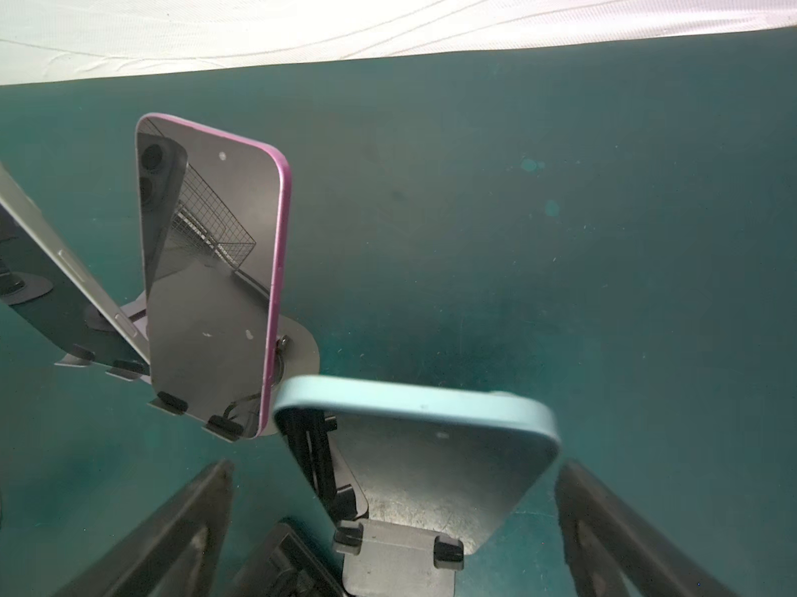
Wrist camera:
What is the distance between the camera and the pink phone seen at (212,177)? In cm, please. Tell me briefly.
The distance between the lens and the pink phone seen at (212,177) is 13.9 centimetres.
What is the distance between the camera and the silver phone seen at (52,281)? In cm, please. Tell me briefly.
The distance between the lens and the silver phone seen at (52,281) is 15.1 centimetres.
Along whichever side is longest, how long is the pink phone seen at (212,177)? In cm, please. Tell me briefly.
The maximum extent of the pink phone seen at (212,177) is roughly 15.0 centimetres.
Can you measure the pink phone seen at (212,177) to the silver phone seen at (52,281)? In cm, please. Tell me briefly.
Straight-line distance, the pink phone seen at (212,177) to the silver phone seen at (52,281): 8.9 centimetres.
